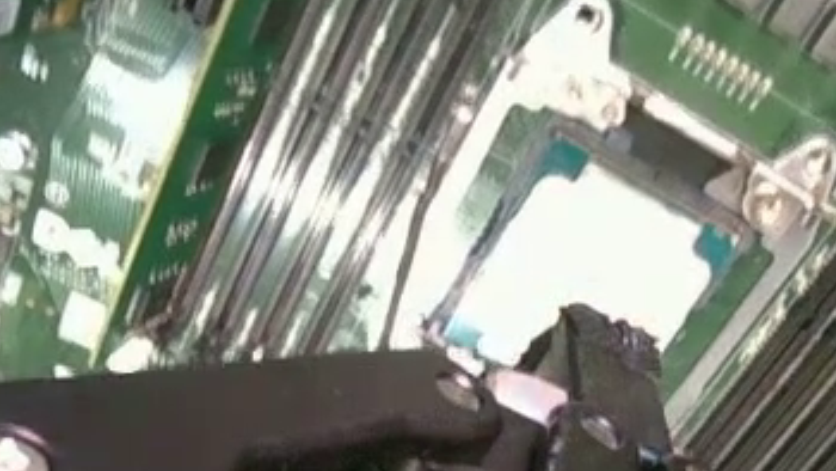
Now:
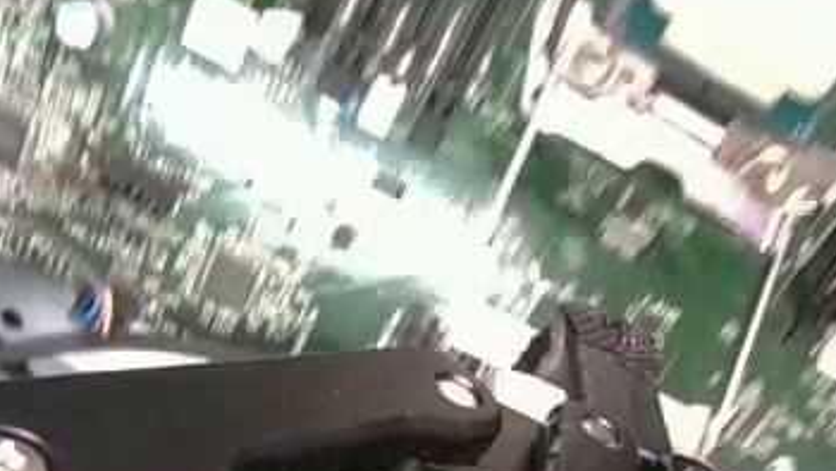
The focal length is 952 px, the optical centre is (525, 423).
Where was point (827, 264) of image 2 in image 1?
out of view
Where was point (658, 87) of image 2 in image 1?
hidden
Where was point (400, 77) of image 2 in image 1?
hidden
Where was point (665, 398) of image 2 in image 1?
out of view
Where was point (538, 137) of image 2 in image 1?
hidden
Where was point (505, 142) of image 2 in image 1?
hidden
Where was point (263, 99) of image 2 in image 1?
hidden
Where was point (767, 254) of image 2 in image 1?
out of view
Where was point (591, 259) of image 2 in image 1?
out of view
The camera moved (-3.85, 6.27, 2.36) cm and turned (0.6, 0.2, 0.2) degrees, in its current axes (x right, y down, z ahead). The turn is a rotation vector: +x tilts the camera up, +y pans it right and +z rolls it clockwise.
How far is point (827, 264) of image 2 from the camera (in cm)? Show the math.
Match in image 1: out of view, so can't triangulate
Estimated depth ≈ 21.8 cm
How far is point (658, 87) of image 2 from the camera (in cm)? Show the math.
Match in image 1: hidden, so can't triangulate
Estimated depth ≈ 19.7 cm
